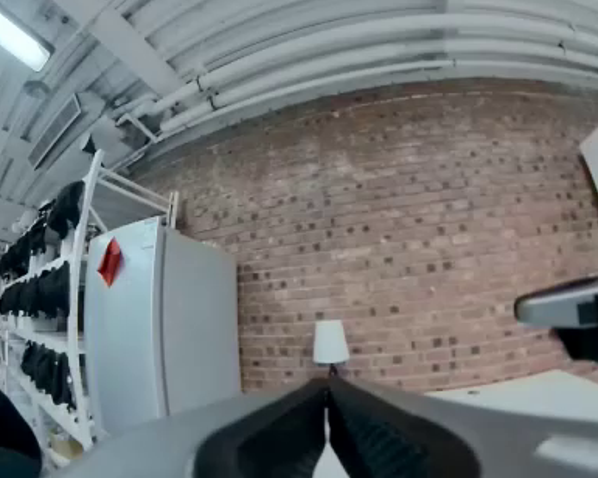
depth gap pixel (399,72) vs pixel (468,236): 36.8 centimetres
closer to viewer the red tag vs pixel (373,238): the red tag
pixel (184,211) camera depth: 158.3 centimetres
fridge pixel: (174,322)
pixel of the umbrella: not in frame
